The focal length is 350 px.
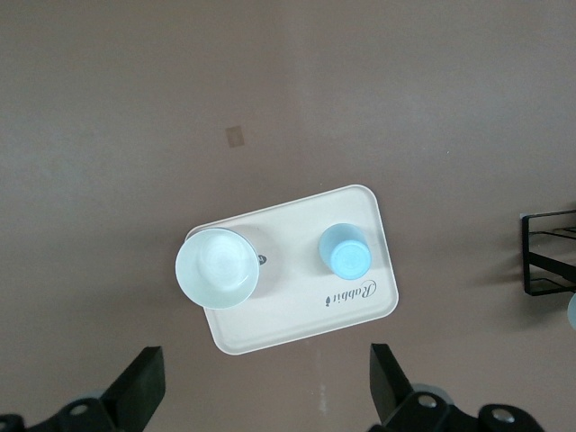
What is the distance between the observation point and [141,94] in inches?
20.44

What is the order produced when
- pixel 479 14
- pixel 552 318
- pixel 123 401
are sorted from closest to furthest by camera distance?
pixel 123 401
pixel 479 14
pixel 552 318

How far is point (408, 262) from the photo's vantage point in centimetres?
55.8

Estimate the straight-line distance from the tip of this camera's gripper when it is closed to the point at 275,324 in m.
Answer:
0.42

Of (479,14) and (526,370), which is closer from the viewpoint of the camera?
(479,14)

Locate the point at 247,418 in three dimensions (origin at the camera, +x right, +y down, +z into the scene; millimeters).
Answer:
(-73, 341, 594)

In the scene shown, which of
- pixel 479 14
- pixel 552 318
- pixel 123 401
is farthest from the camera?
pixel 552 318

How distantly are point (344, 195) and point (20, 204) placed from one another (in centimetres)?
50.6

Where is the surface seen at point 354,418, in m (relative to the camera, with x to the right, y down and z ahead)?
(0.109, 0.342, 0.595)

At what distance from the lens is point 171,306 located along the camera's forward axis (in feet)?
1.85

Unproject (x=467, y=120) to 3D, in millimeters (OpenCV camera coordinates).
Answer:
(269, -152, 527)

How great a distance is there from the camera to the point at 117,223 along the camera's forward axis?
1.792 feet

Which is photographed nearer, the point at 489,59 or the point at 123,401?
the point at 123,401

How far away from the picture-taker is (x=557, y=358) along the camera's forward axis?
1.911 ft

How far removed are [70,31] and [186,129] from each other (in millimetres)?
216

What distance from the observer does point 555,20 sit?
0.51 m

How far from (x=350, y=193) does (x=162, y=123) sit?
0.30 metres

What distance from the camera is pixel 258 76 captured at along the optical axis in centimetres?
51.7

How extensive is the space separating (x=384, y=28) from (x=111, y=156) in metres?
0.45

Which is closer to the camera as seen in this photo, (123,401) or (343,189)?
(123,401)

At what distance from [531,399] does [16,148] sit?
932mm

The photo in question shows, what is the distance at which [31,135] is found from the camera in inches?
20.73

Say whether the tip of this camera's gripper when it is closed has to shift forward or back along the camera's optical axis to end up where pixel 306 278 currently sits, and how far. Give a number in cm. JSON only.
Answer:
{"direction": "forward", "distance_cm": 39.4}

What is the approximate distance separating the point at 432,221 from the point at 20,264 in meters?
0.66

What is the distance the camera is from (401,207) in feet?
1.79

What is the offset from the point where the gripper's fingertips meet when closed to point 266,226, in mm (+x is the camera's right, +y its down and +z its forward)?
(-27, -52, 382)

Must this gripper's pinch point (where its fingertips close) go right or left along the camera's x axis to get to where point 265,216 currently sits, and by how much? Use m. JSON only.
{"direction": "left", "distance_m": 0.028}
